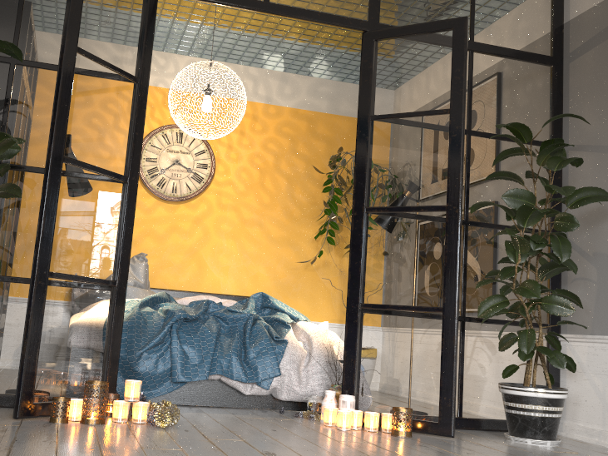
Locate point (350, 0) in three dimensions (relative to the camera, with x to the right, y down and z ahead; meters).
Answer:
(0.28, -1.39, 4.47)

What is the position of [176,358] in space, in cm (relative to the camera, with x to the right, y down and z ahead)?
(-74, 75, 425)

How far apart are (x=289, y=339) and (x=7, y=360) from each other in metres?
1.68

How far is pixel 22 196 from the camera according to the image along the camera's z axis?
3.76m

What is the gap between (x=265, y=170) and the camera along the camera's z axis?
6.97 m

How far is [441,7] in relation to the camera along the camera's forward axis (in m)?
4.66

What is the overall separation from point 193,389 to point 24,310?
1.18 m

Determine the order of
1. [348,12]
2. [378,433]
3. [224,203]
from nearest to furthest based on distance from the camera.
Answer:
[378,433] < [348,12] < [224,203]

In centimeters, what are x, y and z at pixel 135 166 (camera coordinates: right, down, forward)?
(-91, -33, 392)

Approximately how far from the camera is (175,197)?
21.8 feet

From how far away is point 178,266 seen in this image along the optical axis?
6.61 m

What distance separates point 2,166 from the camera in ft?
11.4

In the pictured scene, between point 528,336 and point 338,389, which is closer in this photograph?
point 528,336

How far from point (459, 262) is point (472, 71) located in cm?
138

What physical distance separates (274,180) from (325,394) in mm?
3205

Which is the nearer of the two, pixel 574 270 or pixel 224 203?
pixel 574 270

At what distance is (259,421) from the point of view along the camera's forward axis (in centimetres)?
395

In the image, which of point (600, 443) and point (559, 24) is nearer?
point (600, 443)

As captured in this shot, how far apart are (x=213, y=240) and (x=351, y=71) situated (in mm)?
2074

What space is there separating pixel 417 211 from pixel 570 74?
61.1 inches

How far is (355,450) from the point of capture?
3214mm

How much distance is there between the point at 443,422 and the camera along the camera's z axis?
12.8ft

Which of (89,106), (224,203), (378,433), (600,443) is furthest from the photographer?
(224,203)
